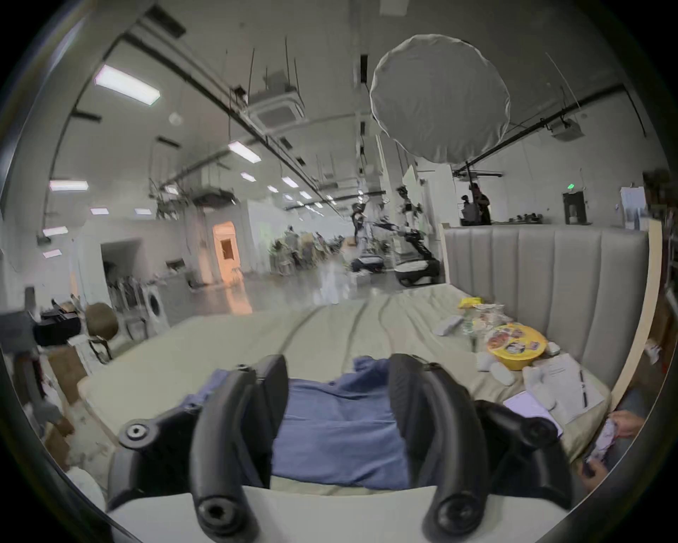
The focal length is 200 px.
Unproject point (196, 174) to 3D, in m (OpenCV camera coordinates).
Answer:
(-5.762, -3.894, 6.106)

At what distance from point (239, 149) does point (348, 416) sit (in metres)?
5.28

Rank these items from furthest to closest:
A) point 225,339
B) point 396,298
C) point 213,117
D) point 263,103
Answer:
point 213,117 > point 263,103 > point 396,298 > point 225,339

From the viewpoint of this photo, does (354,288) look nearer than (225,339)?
No

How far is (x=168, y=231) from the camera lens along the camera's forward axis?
19.050ft

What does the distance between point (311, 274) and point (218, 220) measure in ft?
15.66

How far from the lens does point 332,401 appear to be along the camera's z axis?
431 millimetres

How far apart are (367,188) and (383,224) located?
17.457ft

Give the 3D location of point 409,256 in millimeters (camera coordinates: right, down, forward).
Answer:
(1912, -405, 5244)

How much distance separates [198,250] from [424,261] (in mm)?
7836

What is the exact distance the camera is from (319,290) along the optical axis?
12.634 feet

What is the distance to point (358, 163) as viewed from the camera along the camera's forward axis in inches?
297.66

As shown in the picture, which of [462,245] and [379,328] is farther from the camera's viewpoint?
[462,245]

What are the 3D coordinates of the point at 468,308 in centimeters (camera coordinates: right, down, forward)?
(57.1, 16.1, 76.3)

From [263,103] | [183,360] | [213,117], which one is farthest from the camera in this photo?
[213,117]

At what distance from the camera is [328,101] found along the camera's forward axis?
469.9cm

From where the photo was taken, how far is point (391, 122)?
39.49 inches

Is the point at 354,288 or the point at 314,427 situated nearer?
the point at 314,427

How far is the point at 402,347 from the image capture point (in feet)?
2.05

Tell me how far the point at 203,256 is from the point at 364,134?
7860 millimetres

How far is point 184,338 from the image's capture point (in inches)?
35.74

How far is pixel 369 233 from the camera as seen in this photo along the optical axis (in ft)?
14.17

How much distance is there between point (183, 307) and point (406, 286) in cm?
341.2
